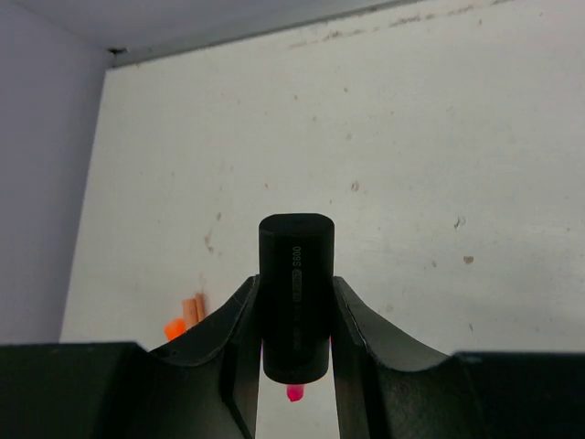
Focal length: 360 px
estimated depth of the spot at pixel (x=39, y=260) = 56.6 cm
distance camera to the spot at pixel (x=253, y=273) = 36.0 cm
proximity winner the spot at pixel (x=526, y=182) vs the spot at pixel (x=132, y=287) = The spot at pixel (x=526, y=182)
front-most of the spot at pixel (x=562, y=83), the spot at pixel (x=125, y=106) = The spot at pixel (x=562, y=83)
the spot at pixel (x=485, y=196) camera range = 25.4 cm
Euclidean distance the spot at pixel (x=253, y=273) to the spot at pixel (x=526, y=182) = 24.5 cm
